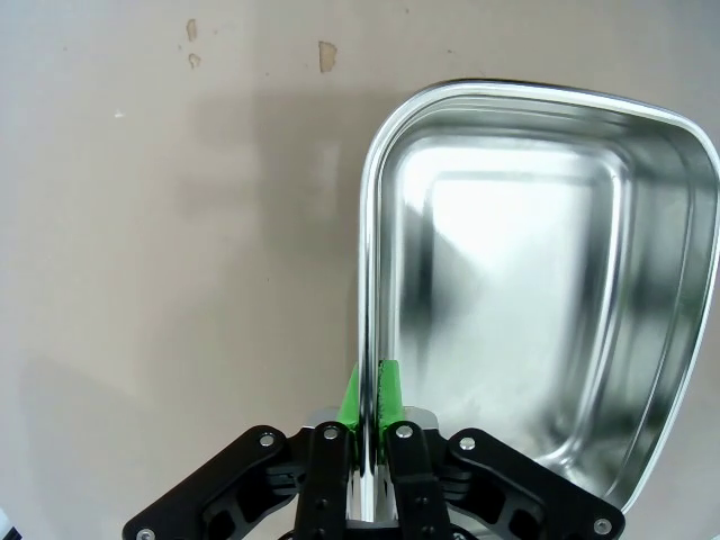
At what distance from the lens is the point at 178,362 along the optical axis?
18.0 cm

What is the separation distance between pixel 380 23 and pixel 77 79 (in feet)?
0.457

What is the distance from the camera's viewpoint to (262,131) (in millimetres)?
149

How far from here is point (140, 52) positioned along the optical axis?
139 millimetres

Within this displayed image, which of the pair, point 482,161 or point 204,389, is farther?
point 204,389

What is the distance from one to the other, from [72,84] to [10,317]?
5.53 inches

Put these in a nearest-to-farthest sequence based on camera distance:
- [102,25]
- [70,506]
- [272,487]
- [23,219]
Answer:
[272,487]
[102,25]
[23,219]
[70,506]

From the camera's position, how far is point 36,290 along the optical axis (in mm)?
172

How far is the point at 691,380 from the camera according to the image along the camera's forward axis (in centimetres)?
17.8

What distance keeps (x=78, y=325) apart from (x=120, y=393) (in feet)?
0.141

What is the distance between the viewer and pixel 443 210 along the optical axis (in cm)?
15.1

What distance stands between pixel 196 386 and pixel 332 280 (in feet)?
0.288

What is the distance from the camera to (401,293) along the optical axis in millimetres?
159

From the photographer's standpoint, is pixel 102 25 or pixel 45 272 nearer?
pixel 102 25

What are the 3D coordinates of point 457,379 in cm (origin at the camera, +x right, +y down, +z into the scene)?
(4.2, 4.5, 17.0)

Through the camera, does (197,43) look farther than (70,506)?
No

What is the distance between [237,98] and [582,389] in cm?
20.2

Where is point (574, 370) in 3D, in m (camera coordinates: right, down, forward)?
(0.101, 0.045, 0.170)

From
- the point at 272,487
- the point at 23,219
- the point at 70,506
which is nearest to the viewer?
the point at 272,487

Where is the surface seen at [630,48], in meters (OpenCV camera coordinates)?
(0.119, -0.100, 0.131)

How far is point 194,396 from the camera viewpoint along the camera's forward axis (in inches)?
7.29

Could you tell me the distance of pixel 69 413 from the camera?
0.195 m

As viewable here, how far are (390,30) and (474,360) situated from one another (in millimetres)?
138
